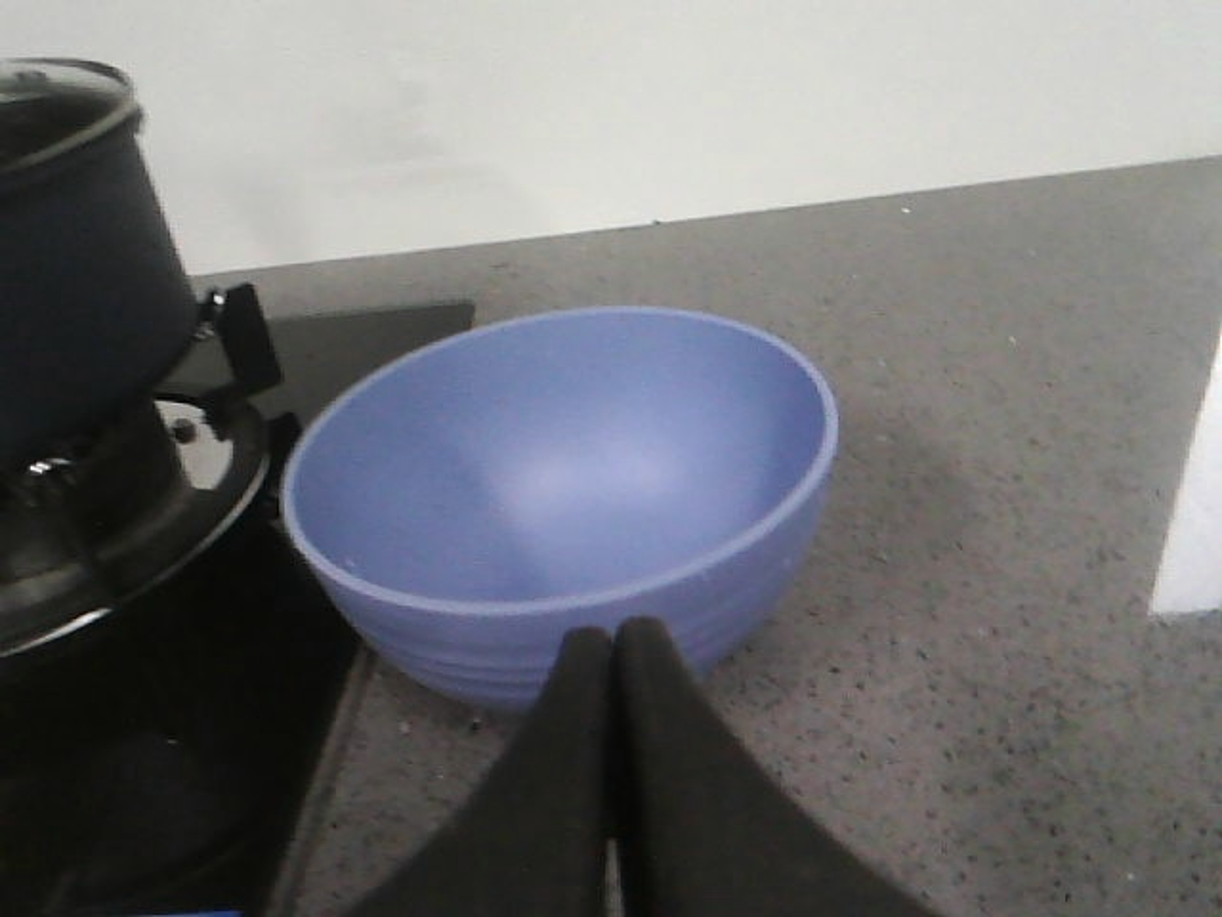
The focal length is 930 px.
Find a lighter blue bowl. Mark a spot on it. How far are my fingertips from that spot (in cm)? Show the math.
Where the fingertips would meet: at (623, 692), depth ≈ 11.7 cm
Lighter blue bowl: at (541, 476), depth ≈ 32.6 cm
Forward = object depth - fingertip depth = 32.6 - 11.7 = 20.9 cm
Right of the fingertips ≈ -2.8 cm
Down from the fingertips ≈ -1.9 cm
Total distance = √(forward² + right² + down²) = √(20.9² + (-2.8)² + (-1.9)²) = 21.2 cm
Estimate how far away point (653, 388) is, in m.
0.320
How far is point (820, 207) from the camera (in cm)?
57.7
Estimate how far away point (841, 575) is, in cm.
30.2
